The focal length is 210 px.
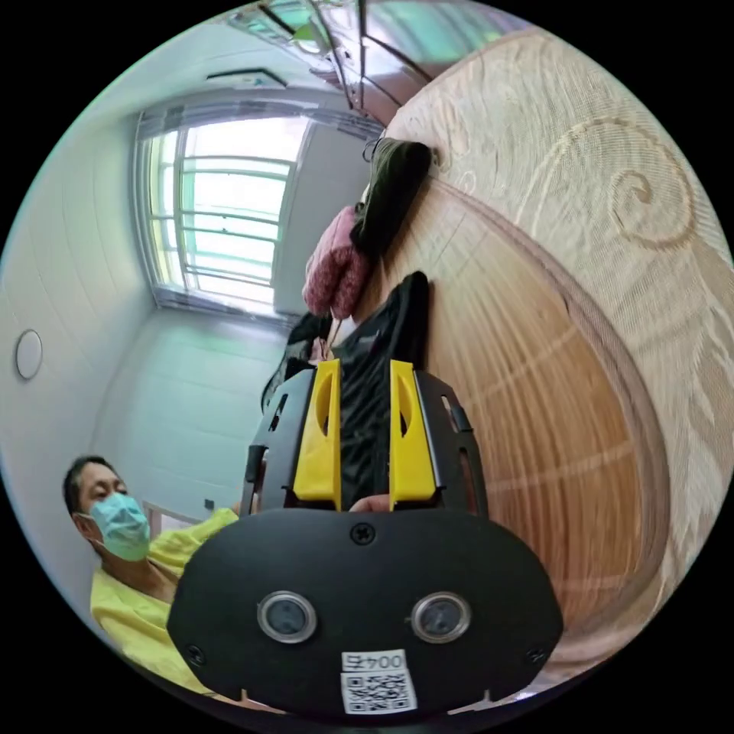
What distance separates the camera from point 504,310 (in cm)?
19.3

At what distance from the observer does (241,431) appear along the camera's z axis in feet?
9.36

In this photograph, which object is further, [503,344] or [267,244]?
[267,244]

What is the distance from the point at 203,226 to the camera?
89.57 inches

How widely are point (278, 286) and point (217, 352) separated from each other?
160.8cm

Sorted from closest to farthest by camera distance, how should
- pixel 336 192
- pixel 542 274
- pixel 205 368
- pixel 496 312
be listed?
pixel 542 274, pixel 496 312, pixel 336 192, pixel 205 368

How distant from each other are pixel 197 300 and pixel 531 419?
4704mm

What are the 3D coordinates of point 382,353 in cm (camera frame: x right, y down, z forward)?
(3.8, -3.8, 45.0)

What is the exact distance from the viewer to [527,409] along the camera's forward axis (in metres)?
0.15

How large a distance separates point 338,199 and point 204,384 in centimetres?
337.9

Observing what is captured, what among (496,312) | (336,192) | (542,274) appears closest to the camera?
(542,274)

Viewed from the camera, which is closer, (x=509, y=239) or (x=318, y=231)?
(x=509, y=239)

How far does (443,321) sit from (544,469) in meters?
0.24

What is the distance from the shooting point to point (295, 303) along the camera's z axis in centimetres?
352.7

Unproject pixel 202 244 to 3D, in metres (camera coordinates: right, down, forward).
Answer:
(-2.682, -2.093, 2.538)

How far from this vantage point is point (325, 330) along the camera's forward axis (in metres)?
1.52

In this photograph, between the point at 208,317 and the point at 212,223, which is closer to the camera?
the point at 212,223

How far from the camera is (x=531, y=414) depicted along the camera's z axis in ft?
0.48

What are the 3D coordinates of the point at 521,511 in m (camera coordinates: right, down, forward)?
(0.129, 0.114, 0.124)

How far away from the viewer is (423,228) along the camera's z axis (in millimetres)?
418

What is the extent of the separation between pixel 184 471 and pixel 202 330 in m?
2.52

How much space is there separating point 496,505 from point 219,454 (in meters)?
3.45

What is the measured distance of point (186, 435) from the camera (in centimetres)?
244.6
